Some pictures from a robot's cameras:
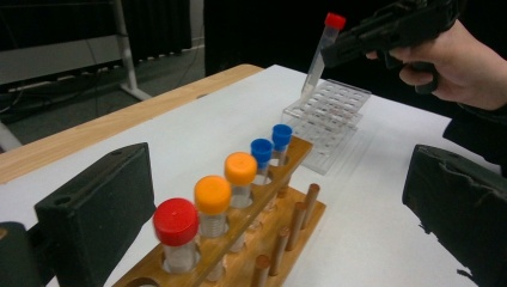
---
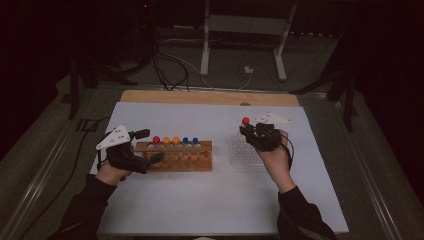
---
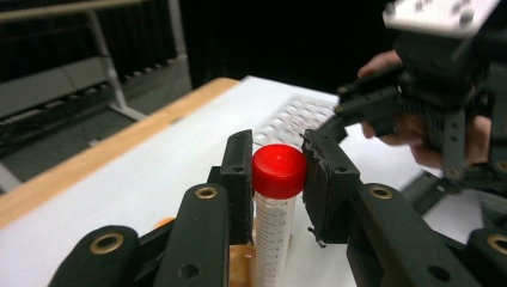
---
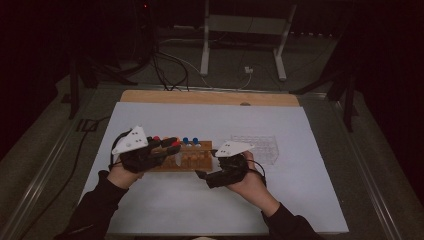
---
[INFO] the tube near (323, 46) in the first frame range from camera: 301 mm
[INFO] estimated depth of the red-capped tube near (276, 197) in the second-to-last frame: 91 mm
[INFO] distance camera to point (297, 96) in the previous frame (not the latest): 443 mm
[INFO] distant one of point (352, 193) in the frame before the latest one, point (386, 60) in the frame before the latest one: point (386, 60) in the frame before the latest one
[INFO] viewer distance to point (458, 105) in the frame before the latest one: 167 mm
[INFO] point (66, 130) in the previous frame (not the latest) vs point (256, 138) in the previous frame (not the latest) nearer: point (256, 138) in the previous frame (not the latest)
